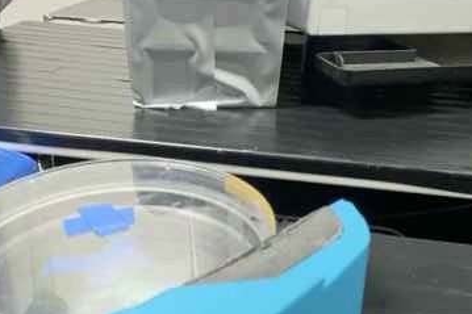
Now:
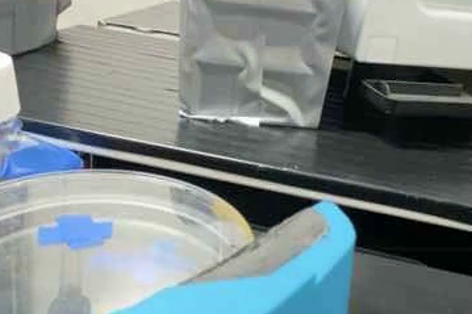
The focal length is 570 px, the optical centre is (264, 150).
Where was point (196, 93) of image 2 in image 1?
[148, 82]
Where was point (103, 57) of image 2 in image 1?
[50, 52]
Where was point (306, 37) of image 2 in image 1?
[255, 14]
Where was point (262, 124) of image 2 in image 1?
[219, 107]
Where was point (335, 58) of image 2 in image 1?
[287, 33]
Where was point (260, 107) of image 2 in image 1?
[216, 90]
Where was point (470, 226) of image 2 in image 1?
[431, 190]
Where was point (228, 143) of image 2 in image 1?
[186, 130]
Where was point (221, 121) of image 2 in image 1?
[177, 108]
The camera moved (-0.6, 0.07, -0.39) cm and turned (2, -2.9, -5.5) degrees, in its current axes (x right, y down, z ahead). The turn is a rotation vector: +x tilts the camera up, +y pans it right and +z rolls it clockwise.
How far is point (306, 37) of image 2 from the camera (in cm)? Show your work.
Same point in image 1: (255, 14)
Lens distortion: small
With the camera's turn undone = (255, 14) rotated by (-2, 2.9, 5.5) degrees = (296, 36)
Parallax in x = 296 − 306 = -10 px
Pixels from centre = 296 − 264 = 32 px
Depth = (focal length × move right − pixels from centre × move ahead) / parallax = (570 × (-0.6) − 32 × (-0.39)) / (-10) = (-342 − (-12.48)) / (-10) = -329.52 / (-10) = 33.0 cm
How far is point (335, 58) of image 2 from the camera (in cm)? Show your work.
Same point in image 1: (287, 33)
Lens distortion: small
With the camera's turn undone = (287, 33) rotated by (-2, 2.9, 5.5) degrees = (326, 57)
Parallax in x = 326 − 335 = -9 px, too small to triangulate
Depth ≈ 37.6 cm
